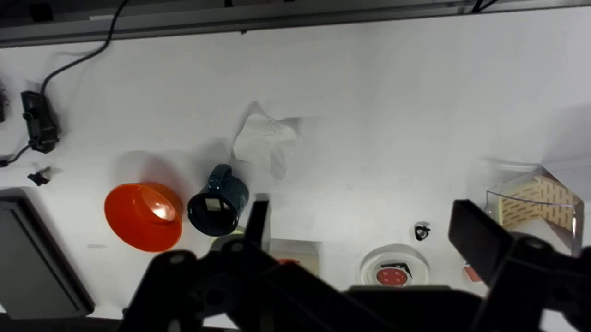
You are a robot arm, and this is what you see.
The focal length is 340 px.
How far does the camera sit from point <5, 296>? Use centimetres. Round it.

It's about 97 cm away.

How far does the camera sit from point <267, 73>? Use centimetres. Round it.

It's about 61 cm away.

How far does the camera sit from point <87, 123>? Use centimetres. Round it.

It's about 72 cm away.

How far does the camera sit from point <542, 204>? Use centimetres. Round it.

It's about 60 cm away.

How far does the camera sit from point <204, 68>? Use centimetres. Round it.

It's about 63 cm away.

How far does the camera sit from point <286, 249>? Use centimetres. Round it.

It's about 78 cm away.

